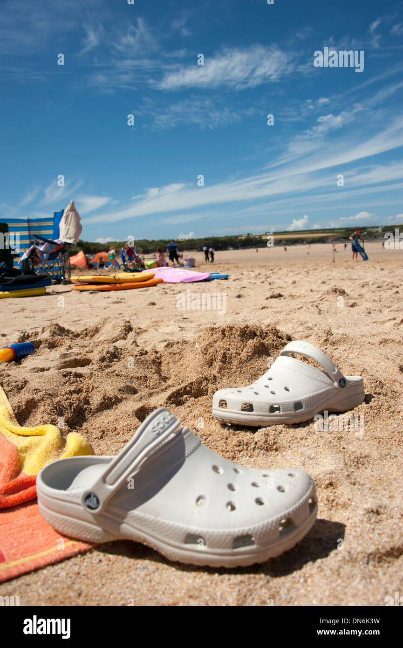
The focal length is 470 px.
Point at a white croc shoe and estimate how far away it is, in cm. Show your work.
Pixel: (178, 499)
Endpoints: (36, 481), (314, 516)
Size in pixels = sqrt((314 - 36)**2 + (516 - 481)**2) = 280 px
Physical size ~ 26.5 cm
Depth = focal length * physical size / size in pixels = 470 * 26.5 / 280 = 44.5 cm
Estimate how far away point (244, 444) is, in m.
0.544
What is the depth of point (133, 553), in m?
0.456
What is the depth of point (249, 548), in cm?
43.8
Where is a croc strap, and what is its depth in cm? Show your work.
Pixel: (130, 458)
Endpoints: (86, 510), (170, 414)
Size in pixels = sqrt((170 - 86)**2 + (510 - 414)**2) = 128 px
Physical size ~ 12.0 cm
Depth = focal length * physical size / size in pixels = 470 * 12.0 / 128 = 44.1 cm
